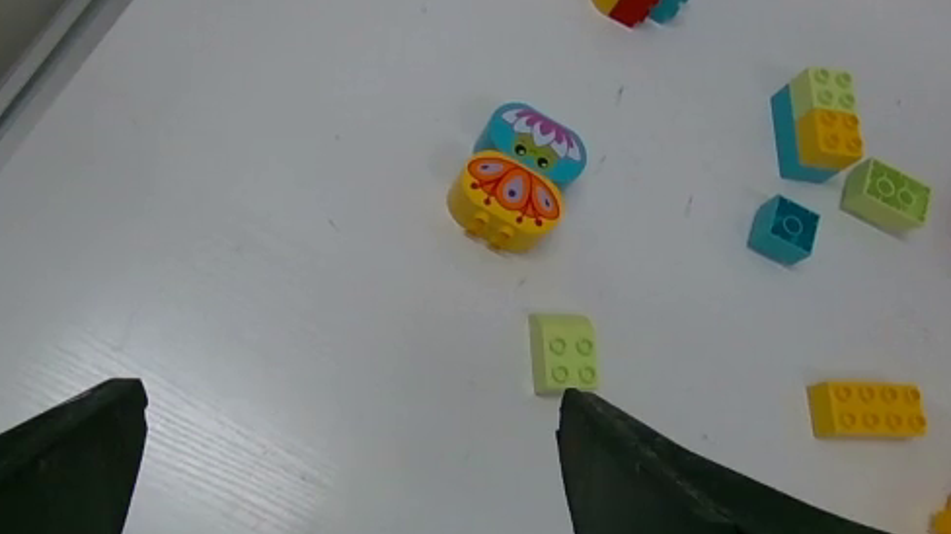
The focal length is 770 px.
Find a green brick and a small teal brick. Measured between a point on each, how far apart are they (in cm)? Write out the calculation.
Green brick: pixel (562, 340), depth ≈ 43.1 cm
Small teal brick: pixel (782, 228), depth ≈ 47.7 cm
Offset in the image plane ≈ 16.5 cm
Depth offset = 47.7 - 43.1 = 4.6 cm
Straight-line distance = sqrt(offset in the image plane^2 + depth offset^2) = sqrt(16.5^2 + 4.6^2) = 17.1 cm
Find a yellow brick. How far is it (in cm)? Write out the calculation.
Pixel: (848, 410)
Edge pixels: (811, 410), (922, 410)
Apparent span = 922 - 811 = 111 px
Real span ≈ 6.8 cm
Depth = focal length * real span / apparent span = 770 * 6.8 / 111 = 47.2 cm
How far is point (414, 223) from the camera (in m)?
0.46
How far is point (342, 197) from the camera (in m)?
0.45
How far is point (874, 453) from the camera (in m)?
0.47
